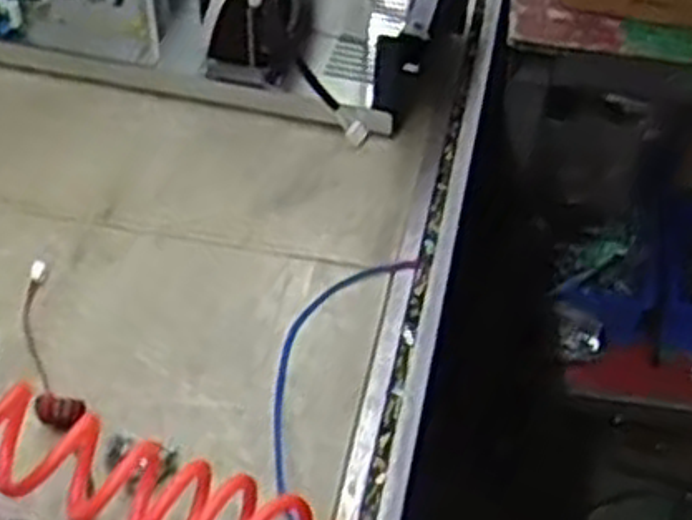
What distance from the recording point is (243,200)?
0.88 meters

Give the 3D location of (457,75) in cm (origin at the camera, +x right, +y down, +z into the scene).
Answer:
(9.8, -16.2, 97.0)

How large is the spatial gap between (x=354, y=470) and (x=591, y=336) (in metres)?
0.67

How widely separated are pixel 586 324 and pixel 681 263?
5.83 inches

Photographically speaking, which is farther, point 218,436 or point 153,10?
point 153,10

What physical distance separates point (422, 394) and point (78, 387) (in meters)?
0.23

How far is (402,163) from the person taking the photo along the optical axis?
2.951ft

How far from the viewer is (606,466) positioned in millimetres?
1465

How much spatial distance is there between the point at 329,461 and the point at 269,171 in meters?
0.28

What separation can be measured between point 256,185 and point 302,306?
0.14 m

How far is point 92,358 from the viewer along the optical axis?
2.505 ft

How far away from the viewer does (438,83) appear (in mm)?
936

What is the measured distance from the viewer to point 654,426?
1340mm

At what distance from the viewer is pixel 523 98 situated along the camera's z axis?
3.342 feet

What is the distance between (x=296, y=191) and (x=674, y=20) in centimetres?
38.4

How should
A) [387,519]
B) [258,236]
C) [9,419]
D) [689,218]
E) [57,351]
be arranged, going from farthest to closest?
[689,218]
[258,236]
[57,351]
[387,519]
[9,419]

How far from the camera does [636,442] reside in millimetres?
1447

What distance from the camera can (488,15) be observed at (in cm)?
102.6

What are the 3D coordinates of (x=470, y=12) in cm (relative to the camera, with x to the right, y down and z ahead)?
(11.4, -22.7, 101.0)

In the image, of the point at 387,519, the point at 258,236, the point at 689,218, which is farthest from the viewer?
the point at 689,218

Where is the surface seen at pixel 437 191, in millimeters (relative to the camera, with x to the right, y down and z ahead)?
(74, -55, 892)

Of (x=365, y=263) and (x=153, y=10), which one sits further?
(x=153, y=10)

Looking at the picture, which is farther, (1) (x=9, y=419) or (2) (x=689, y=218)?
(2) (x=689, y=218)
